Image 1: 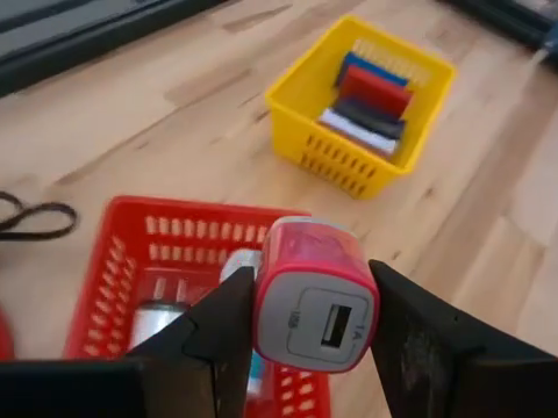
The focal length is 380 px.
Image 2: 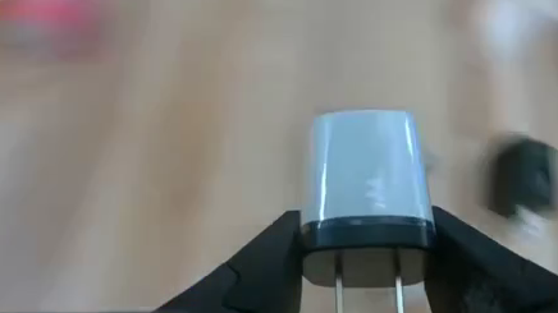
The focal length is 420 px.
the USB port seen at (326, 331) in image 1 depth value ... 8.7 centimetres
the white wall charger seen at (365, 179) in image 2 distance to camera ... 8.6 centimetres
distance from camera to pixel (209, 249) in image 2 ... 19.5 centimetres
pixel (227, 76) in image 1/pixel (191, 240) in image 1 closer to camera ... pixel (191, 240) in image 1
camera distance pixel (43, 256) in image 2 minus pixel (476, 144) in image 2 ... -7.0 centimetres
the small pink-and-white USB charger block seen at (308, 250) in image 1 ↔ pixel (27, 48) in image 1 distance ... 32.9 centimetres
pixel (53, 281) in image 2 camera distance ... 17.8 centimetres
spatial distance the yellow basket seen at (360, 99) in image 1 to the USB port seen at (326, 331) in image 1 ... 29.0 centimetres
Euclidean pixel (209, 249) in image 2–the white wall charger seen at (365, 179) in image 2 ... 12.6 centimetres
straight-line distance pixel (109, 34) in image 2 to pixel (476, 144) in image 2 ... 22.3 centimetres
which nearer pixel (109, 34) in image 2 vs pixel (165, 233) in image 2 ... pixel (165, 233) in image 2
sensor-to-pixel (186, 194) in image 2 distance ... 20.3 centimetres
